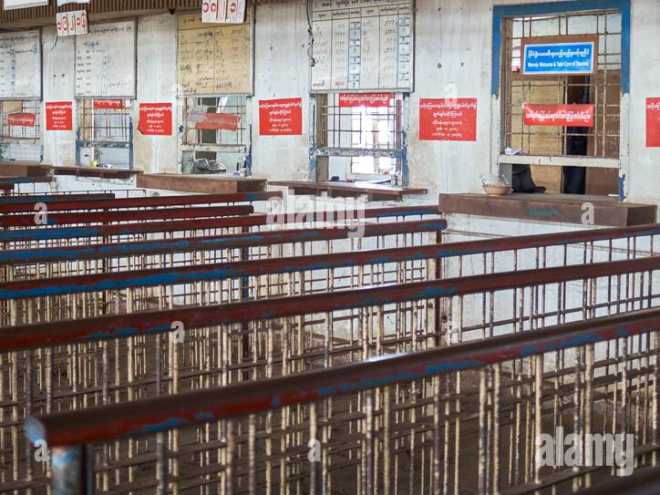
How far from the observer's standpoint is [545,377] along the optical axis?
3651mm

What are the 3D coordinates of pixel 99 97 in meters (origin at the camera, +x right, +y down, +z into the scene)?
(-2.58, -1.68, 12.27)

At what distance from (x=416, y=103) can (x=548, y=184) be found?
369 cm

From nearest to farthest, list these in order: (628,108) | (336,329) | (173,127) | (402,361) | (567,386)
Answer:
(402,361), (567,386), (628,108), (336,329), (173,127)

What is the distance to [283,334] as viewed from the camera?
386 centimetres

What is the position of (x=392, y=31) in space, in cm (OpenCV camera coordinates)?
(51, -175, 891)

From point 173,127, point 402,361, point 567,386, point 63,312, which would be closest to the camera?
point 402,361

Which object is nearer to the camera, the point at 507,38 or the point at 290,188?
the point at 507,38

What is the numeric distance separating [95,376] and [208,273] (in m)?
1.70

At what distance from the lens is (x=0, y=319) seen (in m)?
4.98

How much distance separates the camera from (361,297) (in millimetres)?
3368

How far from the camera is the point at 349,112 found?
953cm

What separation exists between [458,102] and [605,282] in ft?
6.66

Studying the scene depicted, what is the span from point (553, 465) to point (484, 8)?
5.06 m

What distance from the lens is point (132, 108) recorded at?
38.8 feet

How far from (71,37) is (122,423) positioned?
1130 cm

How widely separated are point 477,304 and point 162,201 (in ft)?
7.79

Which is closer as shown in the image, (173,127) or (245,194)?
(245,194)

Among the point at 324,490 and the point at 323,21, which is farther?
the point at 323,21

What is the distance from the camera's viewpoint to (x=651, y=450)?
3.64m

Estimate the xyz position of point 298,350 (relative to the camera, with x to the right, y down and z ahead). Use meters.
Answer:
(-0.13, 0.43, 4.53)

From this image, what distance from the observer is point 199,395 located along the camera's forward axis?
2141 millimetres

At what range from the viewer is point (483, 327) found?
4702 mm
